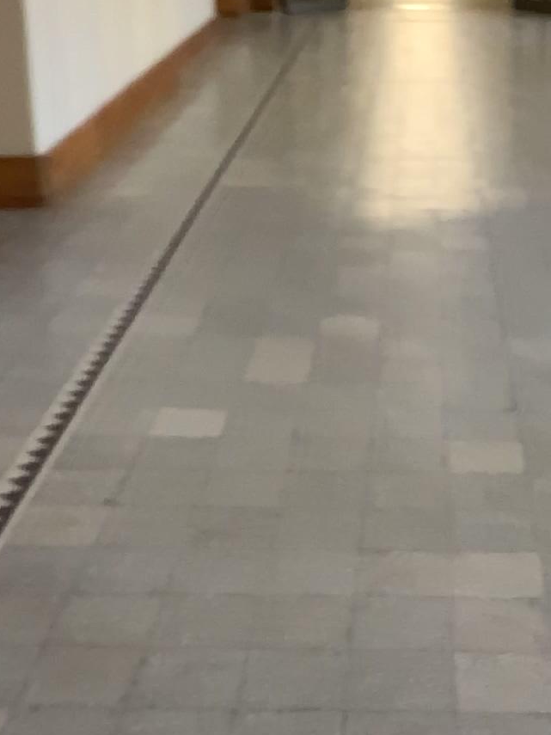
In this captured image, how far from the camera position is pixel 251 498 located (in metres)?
3.36

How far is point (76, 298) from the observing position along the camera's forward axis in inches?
187

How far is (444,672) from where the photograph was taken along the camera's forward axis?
8.69ft

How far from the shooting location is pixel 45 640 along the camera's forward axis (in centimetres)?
280

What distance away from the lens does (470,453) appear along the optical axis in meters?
3.55

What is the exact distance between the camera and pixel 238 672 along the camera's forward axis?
2677 millimetres

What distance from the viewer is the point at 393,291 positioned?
15.5ft

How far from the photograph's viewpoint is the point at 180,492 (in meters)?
3.40

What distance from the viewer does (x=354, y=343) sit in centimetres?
428
